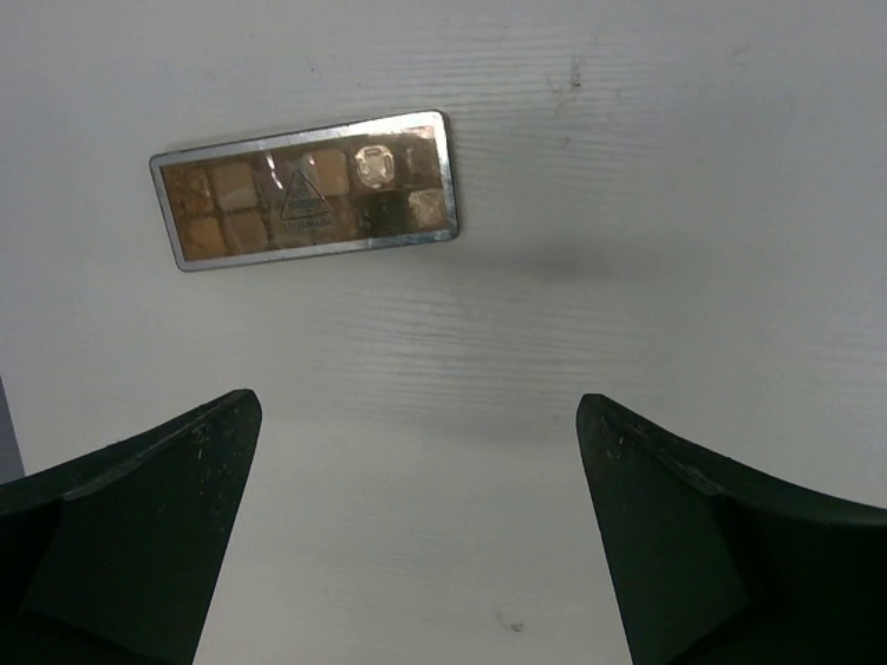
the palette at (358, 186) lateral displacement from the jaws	1.1 in left
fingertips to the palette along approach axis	4.3 in
